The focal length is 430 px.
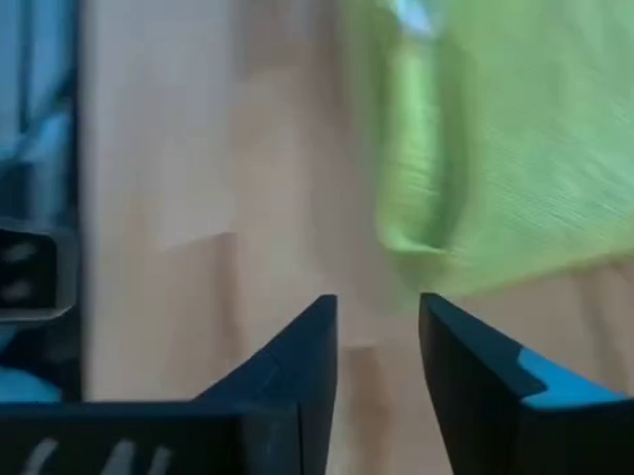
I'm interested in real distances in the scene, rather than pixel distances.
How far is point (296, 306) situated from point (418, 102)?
0.305 ft

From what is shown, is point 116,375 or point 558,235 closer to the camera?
point 558,235

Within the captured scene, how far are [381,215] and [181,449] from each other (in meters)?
0.13

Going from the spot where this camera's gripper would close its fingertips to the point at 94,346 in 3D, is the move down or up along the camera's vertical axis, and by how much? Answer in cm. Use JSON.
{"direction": "down", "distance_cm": 3.6}

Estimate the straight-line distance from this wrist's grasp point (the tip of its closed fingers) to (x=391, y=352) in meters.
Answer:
0.05

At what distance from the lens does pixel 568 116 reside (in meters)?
0.14

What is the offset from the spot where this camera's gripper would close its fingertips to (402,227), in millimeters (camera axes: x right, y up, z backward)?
(16, 23, -49)

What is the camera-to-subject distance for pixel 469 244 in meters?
0.15

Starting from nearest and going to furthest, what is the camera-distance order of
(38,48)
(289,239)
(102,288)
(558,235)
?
(558,235) < (289,239) < (102,288) < (38,48)

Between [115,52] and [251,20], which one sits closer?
[251,20]

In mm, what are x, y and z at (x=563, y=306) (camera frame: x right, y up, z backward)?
(78, -22, -130)

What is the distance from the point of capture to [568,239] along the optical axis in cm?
13.2

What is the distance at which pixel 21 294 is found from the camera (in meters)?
0.20

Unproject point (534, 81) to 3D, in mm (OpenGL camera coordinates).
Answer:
(76, 55, -145)

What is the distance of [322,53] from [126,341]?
16.3 cm

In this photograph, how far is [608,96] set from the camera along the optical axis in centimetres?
13.4

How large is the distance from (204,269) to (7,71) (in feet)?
0.75

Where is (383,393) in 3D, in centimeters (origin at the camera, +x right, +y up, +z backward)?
(2.4, -5.6, -15.1)

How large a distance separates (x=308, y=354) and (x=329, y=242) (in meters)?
0.10

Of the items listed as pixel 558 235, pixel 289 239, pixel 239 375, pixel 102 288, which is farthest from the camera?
pixel 102 288

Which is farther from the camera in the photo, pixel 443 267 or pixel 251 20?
pixel 251 20

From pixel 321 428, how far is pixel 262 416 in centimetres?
4.1

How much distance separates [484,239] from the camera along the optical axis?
0.14m

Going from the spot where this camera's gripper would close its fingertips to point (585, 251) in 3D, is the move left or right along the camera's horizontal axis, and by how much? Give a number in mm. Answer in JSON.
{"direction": "right", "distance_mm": 69}

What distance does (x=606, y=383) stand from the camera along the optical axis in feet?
0.40

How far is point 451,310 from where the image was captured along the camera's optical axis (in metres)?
0.09

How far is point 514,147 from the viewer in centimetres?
14.4
